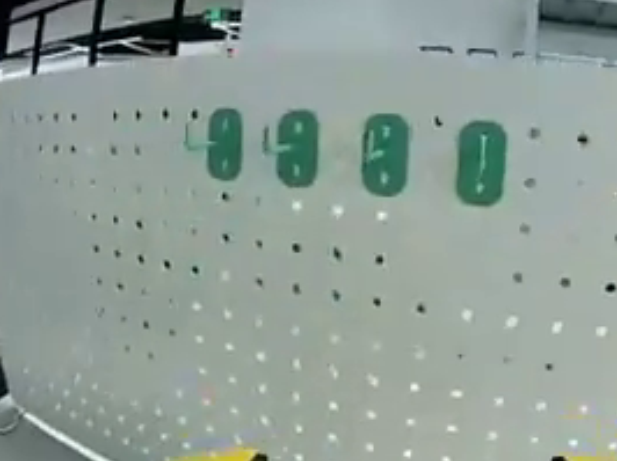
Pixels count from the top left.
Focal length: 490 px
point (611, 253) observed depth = 21.8cm
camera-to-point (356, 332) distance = 28.5cm
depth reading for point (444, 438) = 27.5cm
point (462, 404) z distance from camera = 26.6cm
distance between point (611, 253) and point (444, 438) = 15.1cm
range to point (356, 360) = 28.8cm
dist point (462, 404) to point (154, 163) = 25.1cm
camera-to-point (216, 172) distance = 30.3cm
